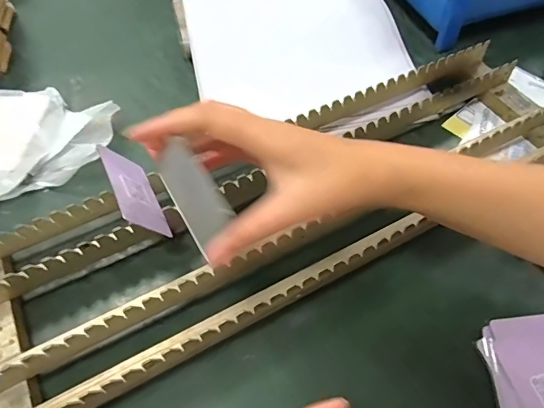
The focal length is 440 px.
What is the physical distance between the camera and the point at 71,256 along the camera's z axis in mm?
353

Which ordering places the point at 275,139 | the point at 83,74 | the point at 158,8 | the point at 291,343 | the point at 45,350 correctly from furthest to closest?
the point at 158,8 → the point at 83,74 → the point at 291,343 → the point at 45,350 → the point at 275,139

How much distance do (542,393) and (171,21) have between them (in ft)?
1.879

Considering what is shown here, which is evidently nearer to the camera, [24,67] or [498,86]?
[498,86]

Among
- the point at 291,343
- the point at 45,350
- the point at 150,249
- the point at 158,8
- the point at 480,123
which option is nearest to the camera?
the point at 45,350

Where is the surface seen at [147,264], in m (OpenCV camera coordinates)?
(-0.112, 0.055, 0.400)

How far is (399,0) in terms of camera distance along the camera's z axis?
1.953 feet

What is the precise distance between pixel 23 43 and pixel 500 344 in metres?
0.644

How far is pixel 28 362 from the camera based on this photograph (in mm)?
304

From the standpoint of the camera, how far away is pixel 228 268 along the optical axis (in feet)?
1.144

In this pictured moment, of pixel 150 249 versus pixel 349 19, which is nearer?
pixel 150 249

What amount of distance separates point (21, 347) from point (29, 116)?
251 millimetres

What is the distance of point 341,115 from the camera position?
449mm

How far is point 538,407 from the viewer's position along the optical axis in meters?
0.300

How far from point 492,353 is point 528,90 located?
325 millimetres

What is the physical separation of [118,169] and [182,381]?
17.2cm

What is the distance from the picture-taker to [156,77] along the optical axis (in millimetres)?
514

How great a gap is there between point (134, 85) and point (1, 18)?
23.7 cm

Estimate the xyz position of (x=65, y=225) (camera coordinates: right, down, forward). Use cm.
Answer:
(-17.5, 1.8, 38.1)

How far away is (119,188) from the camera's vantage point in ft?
1.131

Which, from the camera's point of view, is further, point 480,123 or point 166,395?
point 480,123

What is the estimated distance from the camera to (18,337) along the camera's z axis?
0.342 m

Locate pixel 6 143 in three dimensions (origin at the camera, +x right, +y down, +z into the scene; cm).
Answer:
(-26.7, -6.1, 45.1)
